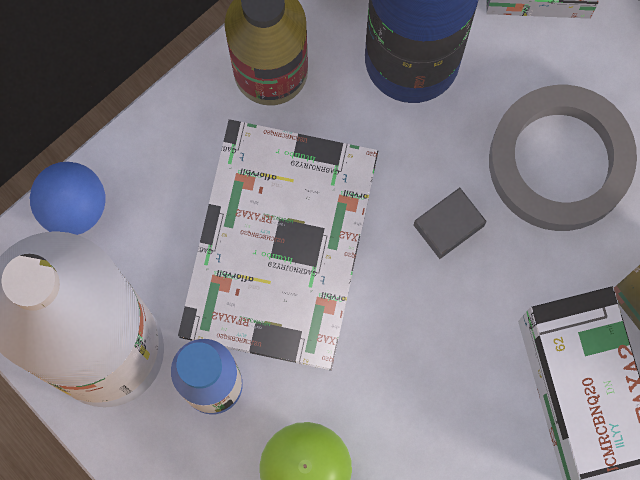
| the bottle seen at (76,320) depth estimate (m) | 0.895 |
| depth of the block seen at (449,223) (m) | 1.156 |
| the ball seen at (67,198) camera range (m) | 1.125 |
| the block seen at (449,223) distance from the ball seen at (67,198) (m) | 0.287 |
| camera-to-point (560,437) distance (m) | 1.102 |
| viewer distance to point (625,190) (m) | 1.158 |
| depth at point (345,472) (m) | 1.093 |
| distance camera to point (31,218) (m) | 1.180 |
